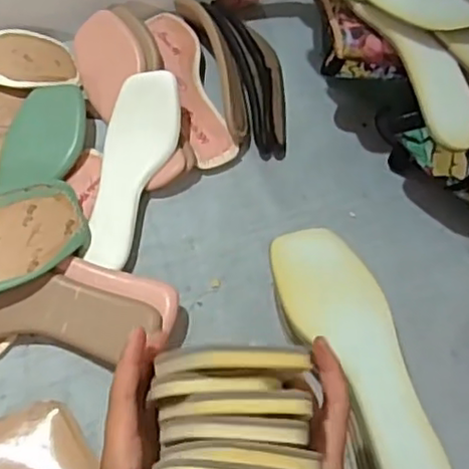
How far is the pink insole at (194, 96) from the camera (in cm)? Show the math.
Edges: (165, 12), (221, 167)
Real size ≈ 19.7 cm
Apparent size = √((221 − 165)² + (167 − 12)²) = 165 px
Focal length ≈ 660 px
Depth = focal length × real size ÷ apparent size = 660 × 19.7 ÷ 165 = 78.8 cm
